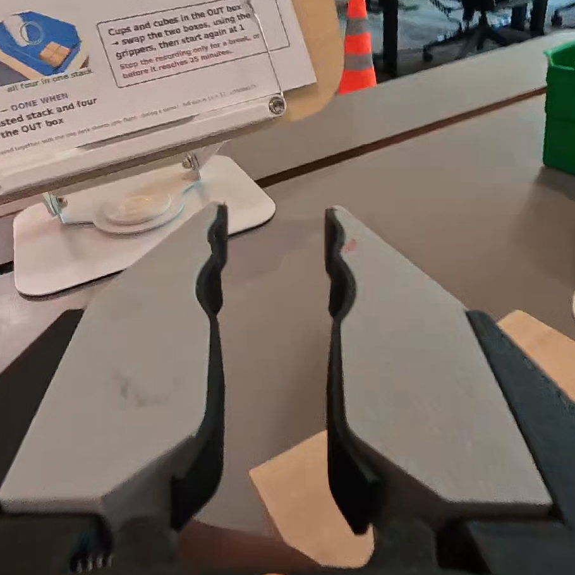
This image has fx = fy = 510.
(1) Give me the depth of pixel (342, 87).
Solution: About 196.7 centimeters from the camera.
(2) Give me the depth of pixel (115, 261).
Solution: About 41.3 centimeters from the camera.
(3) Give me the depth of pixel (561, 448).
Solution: About 7.2 centimeters from the camera.
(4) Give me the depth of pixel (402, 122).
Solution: About 58.2 centimeters from the camera.
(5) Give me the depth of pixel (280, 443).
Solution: About 27.2 centimeters from the camera.
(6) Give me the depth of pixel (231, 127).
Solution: About 33.8 centimeters from the camera.
